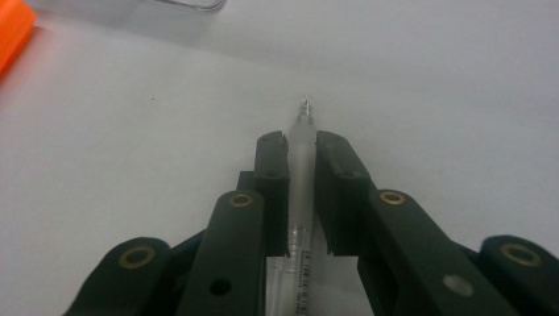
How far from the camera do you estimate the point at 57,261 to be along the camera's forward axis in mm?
100

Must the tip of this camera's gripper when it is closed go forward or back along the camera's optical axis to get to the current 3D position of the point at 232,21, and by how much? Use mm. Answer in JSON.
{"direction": "forward", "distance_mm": 31}

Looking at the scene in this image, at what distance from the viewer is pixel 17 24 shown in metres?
0.130

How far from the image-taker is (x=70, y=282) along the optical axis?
98 millimetres

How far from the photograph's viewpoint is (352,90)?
12.7 cm

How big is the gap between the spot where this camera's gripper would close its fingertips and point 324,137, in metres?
0.020

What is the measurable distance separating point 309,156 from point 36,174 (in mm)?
108

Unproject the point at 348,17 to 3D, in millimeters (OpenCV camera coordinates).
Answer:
(35, -71, 144)

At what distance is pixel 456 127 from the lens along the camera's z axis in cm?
12.0

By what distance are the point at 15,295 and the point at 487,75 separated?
0.205m

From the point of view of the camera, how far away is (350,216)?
78 millimetres

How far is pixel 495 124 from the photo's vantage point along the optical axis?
0.395 ft

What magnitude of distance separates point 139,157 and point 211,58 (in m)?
0.056

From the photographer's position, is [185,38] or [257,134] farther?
[185,38]

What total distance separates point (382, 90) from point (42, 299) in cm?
15.1

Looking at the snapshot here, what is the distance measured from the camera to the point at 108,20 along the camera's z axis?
0.475 ft

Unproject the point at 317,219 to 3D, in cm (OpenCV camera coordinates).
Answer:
(1.2, 2.0, 9.3)

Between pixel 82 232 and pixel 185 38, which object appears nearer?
pixel 82 232

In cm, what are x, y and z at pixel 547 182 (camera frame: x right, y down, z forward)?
(10.4, 1.0, 11.0)

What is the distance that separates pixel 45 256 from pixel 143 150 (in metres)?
0.049

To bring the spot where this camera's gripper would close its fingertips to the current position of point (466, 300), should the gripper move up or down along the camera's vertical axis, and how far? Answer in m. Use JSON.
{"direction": "down", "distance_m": 0.016}

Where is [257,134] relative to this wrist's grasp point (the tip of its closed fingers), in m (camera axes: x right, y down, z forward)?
(-0.018, -0.016, 0.007)

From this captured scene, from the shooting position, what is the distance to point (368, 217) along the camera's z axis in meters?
0.071

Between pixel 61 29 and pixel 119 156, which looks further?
pixel 61 29

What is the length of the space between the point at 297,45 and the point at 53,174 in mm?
118
